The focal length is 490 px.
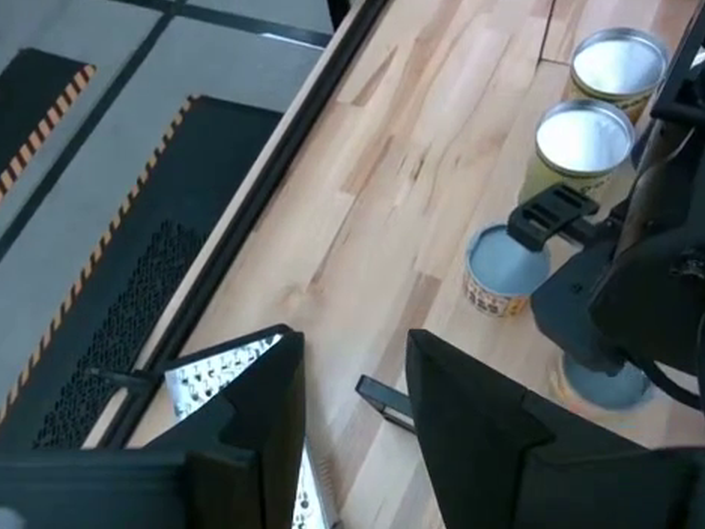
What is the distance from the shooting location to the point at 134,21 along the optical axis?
6.880 feet

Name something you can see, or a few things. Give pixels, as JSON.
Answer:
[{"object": "grater", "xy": [218, 374]}]

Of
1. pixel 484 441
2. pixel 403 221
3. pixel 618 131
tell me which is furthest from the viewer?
pixel 403 221

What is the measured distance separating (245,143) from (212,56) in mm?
519

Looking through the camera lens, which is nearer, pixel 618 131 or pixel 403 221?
pixel 618 131

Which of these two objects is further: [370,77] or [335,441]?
[370,77]

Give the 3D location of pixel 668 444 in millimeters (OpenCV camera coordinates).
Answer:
(257, 147, 418)

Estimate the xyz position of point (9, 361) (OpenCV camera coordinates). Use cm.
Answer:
(-116.1, 32.9, 154.0)

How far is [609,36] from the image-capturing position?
1.368 ft

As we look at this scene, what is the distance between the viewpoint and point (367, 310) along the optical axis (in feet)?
1.653

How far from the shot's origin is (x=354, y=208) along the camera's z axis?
0.553m

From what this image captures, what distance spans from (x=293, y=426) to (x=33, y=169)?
7.306 ft

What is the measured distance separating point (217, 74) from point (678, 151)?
193.3 cm

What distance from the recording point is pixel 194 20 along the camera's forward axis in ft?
6.657

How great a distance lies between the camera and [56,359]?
4.846 feet

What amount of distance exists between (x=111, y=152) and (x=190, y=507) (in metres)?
2.054

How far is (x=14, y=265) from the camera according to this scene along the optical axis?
66.45 inches

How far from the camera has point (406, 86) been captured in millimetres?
608
